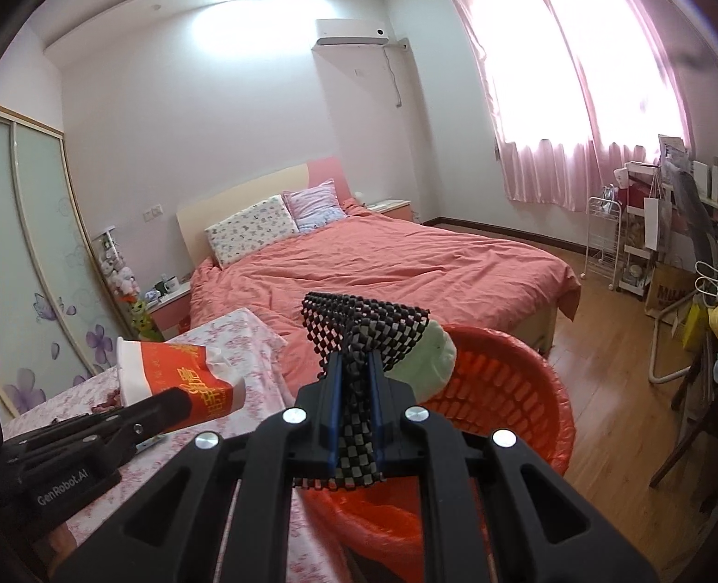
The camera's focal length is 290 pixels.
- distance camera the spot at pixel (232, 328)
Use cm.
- Roughly 49.8 centimeters.
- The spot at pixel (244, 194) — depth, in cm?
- Roughly 211.3 centimeters.
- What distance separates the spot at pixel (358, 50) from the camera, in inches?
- Roughly 86.0 inches.
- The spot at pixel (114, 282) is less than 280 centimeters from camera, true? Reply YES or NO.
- YES.
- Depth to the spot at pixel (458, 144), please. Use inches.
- Roughly 97.7 inches.
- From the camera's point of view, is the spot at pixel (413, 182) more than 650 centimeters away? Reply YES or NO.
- NO.
